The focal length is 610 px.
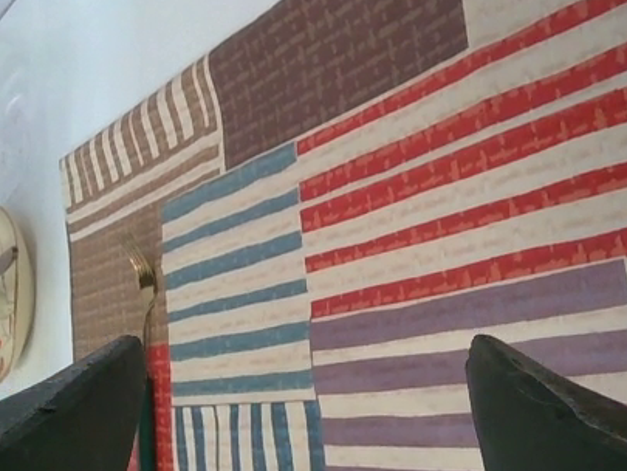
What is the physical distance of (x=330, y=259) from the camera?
32.7 centimetres

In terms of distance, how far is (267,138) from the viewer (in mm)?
376

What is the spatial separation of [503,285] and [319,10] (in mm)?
192

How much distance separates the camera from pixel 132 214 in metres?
0.491

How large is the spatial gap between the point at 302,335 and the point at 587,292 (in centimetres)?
15.9

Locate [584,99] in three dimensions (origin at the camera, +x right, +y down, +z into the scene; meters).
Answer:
(0.105, -0.052, 0.237)

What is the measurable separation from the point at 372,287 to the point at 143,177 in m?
0.253

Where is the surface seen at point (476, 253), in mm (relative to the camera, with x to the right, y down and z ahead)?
(71, 8, 265)

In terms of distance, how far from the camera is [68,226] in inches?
22.62

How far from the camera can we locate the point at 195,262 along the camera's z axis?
0.418 metres

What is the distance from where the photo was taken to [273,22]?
1.233ft

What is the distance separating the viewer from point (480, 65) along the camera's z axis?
27.2cm

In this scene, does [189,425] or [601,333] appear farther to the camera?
[189,425]

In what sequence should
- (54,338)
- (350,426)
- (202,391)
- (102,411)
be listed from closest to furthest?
1. (102,411)
2. (350,426)
3. (202,391)
4. (54,338)

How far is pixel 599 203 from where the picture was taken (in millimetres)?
230

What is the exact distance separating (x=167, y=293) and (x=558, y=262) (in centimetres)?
29.0

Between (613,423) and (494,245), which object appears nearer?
(613,423)

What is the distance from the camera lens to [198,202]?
1.385 ft

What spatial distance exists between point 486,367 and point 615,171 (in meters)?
0.132

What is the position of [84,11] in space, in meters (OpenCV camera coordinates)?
(-0.218, -0.212, 0.587)

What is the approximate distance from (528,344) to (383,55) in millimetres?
161

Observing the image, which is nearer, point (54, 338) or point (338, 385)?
point (338, 385)

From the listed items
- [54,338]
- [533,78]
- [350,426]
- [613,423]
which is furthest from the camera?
[54,338]
